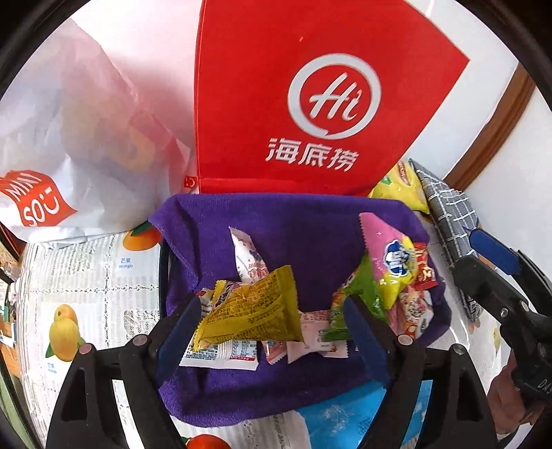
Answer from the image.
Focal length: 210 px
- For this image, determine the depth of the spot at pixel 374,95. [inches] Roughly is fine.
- 5 in, roughly.
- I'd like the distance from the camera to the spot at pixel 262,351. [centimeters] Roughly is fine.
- I'd estimate 17 cm.
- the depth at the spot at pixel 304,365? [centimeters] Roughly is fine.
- It's 17 cm away.
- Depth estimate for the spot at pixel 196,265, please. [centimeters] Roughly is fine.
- Depth: 20 cm.
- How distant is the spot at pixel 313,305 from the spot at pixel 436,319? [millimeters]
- About 180 mm apart.
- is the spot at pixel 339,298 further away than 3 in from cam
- yep
